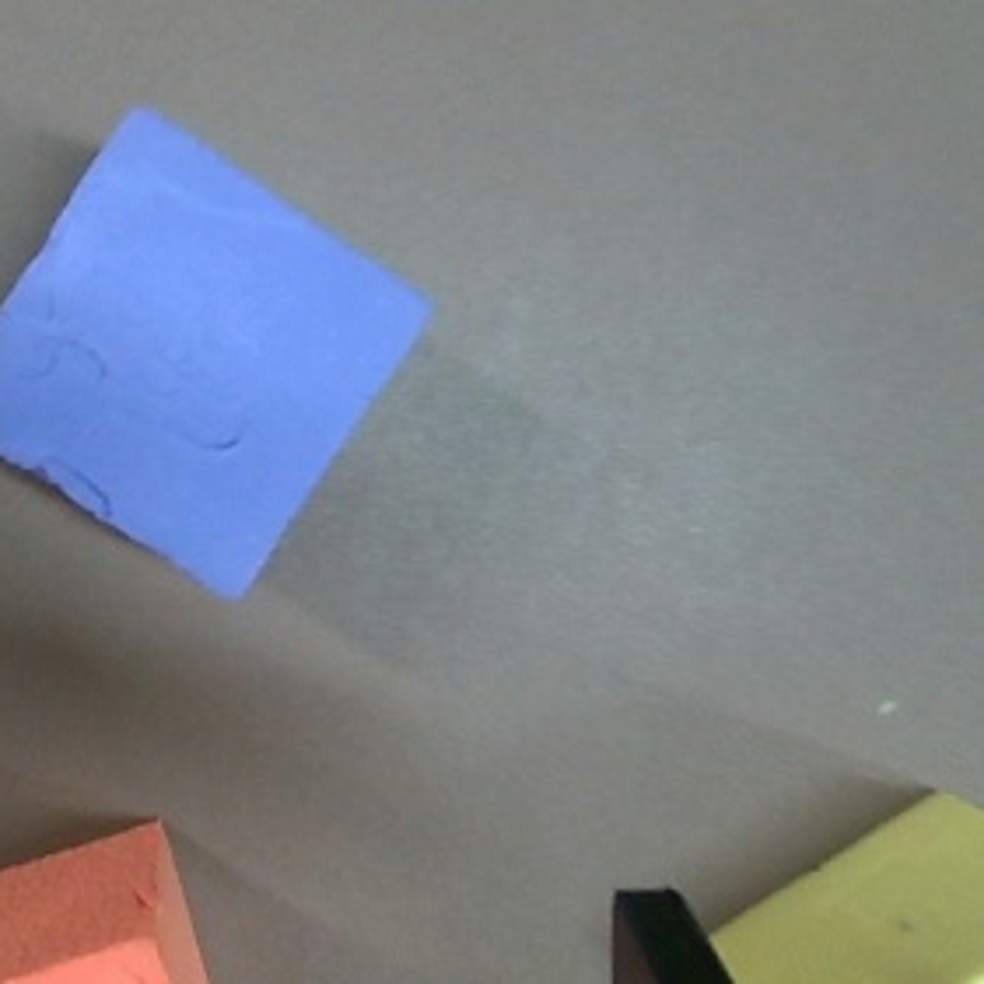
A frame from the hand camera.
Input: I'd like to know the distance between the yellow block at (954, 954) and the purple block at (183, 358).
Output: 172 mm
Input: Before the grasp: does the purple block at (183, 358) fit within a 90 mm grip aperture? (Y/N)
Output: Y
